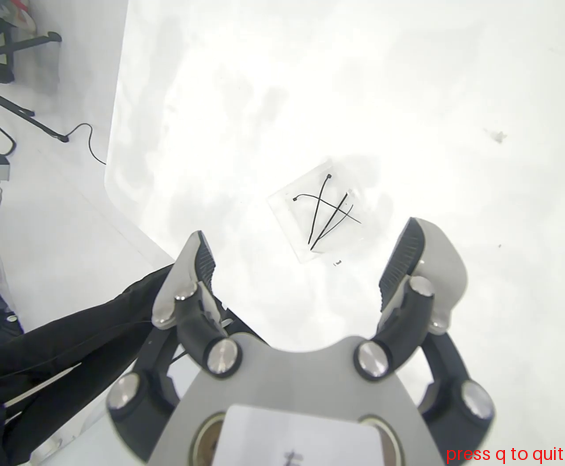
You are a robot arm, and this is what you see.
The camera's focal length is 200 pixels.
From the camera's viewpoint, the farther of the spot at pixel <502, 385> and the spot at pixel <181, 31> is the spot at pixel <181, 31>.
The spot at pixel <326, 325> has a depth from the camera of 293 millimeters.
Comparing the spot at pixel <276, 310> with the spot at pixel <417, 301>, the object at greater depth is the spot at pixel <276, 310>.
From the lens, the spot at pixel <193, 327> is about 69 millimeters away.
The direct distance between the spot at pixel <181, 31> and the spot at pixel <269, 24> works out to 139 millimeters.
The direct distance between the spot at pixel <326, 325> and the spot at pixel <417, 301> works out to 257 millimeters.
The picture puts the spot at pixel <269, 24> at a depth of 233 millimeters.
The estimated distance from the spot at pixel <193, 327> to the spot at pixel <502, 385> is 349 millimeters.
